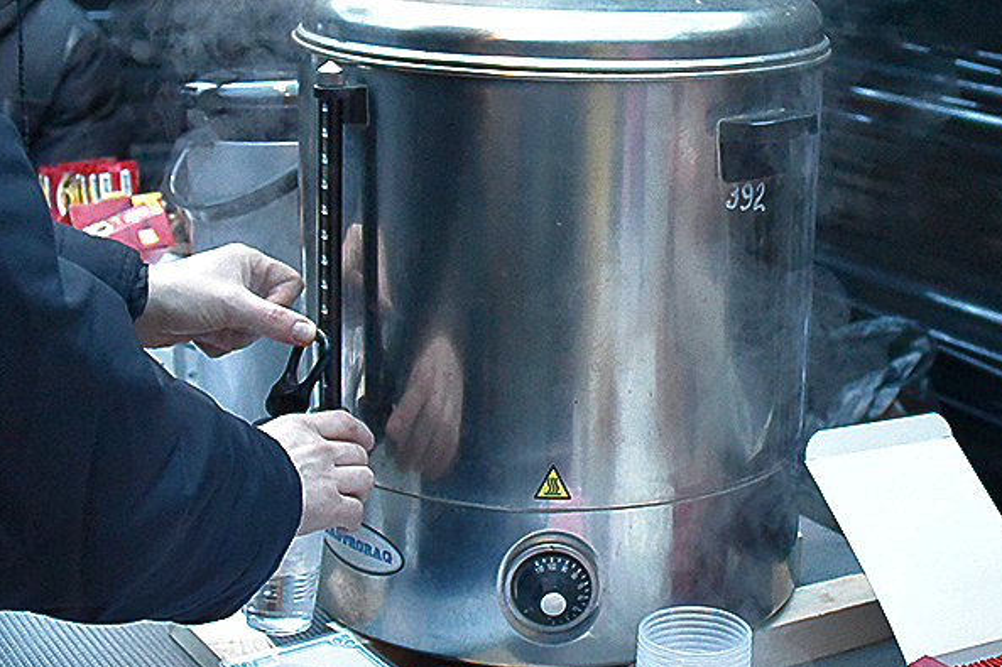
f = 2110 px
Estimate the distance between the camera and the white cardboard box @ column 1001, row 613. In m, please.
Answer:
1.4 m
how far between the white cardboard box @ column 1001, row 613 and the metal thermos @ column 565, row 296
In m, please.
Answer:
0.4 m
Please tell me the depth of the boiler lid @ column 565, row 21 as seen from the camera. In m, please.
Answer:
1.3 m
